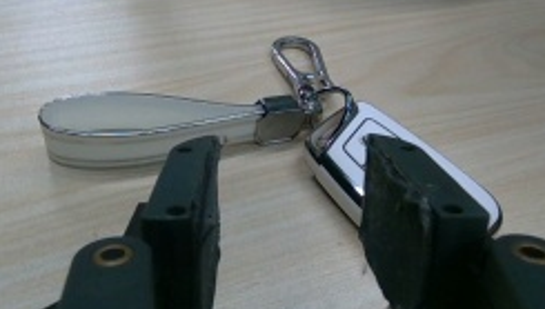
[request] Looking at this photo, what's the depth of the spot at (x=123, y=105)?
[reply] Close to 15.5 cm.
[request] i need the depth for the pale loop strap at pixel (x=139, y=127)
[reply] Approximately 15.3 cm.
[request] The spot at (x=221, y=90) — depth?
[reply] It's roughly 19.5 cm from the lens.
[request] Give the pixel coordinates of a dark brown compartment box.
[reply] The camera can't see the dark brown compartment box from here.
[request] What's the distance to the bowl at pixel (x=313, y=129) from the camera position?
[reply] I can't see the bowl here.
[request] Locate a silver snap hook and estimate the distance from the camera (cm).
[reply] (x=299, y=67), 21.2 cm
